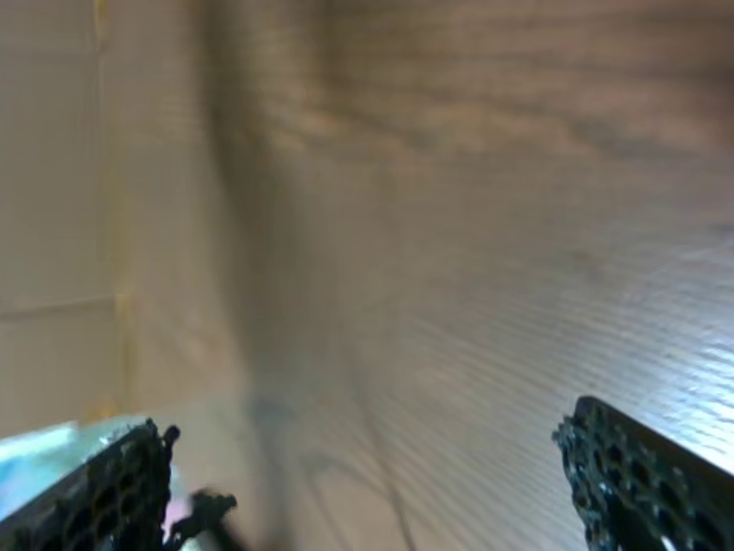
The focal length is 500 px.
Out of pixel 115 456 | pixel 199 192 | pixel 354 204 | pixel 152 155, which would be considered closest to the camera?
pixel 115 456

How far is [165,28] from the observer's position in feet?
1.54

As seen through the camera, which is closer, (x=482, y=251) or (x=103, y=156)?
(x=482, y=251)

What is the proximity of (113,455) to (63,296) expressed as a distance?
2.595 feet

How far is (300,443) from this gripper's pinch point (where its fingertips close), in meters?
0.27

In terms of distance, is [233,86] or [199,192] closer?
[233,86]

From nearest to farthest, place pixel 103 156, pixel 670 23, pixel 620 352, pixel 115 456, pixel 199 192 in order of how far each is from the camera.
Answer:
pixel 115 456, pixel 670 23, pixel 620 352, pixel 199 192, pixel 103 156

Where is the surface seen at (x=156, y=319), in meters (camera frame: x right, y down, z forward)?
(-0.274, 0.057, 0.636)

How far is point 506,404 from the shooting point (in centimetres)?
19.5

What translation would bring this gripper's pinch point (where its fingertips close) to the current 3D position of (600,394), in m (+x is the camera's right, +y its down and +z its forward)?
(0.079, 0.004, 0.069)

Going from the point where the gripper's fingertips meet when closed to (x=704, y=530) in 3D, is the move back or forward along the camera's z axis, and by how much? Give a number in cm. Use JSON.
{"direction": "back", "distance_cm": 3.0}

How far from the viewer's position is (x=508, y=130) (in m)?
0.18

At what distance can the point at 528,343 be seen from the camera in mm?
184

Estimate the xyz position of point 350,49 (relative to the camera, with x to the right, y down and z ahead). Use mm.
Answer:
(-8, -112, 245)

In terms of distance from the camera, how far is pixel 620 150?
0.15m

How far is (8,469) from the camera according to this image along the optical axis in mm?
761

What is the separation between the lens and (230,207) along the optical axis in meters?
0.39

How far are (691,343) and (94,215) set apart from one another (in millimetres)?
799

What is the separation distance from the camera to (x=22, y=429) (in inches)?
29.85

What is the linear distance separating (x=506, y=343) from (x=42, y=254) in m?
0.75

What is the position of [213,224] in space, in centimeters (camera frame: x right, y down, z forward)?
(-13.4, -4.5, 42.8)

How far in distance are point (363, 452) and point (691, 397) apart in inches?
7.07

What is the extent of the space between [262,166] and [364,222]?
12.0 cm

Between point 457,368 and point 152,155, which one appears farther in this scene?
point 152,155

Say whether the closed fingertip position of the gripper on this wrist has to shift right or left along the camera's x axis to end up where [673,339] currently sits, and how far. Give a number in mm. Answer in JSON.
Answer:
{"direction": "right", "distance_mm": 91}

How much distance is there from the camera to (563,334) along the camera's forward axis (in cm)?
17.2

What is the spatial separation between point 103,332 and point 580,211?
2.678ft
